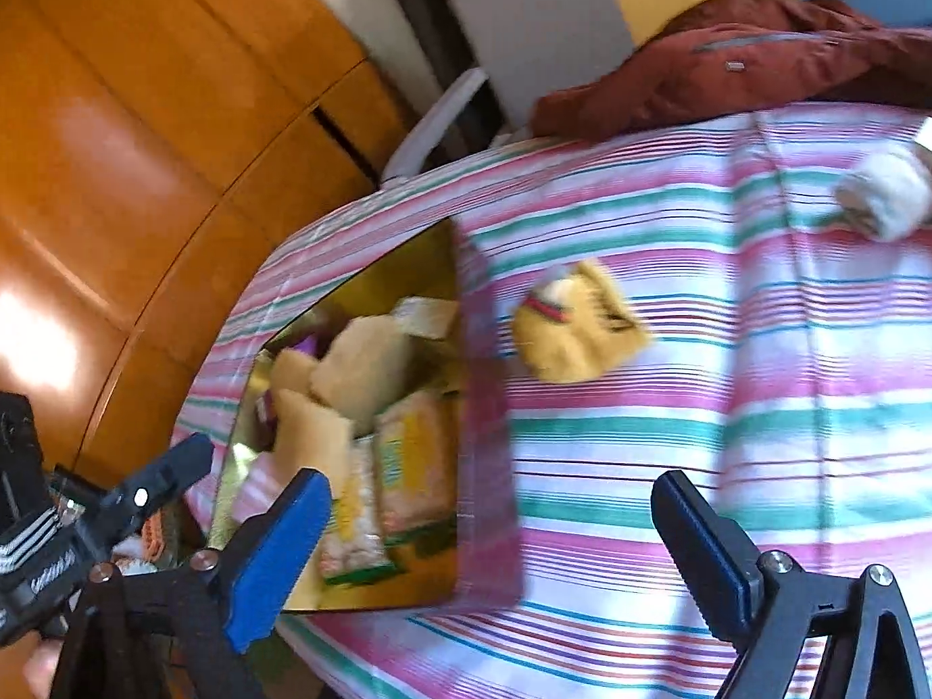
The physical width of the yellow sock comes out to 6 cm.
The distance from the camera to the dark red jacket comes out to 23 cm.
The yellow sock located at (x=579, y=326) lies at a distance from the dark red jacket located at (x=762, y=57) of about 30 cm.
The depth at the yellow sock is 20 cm.
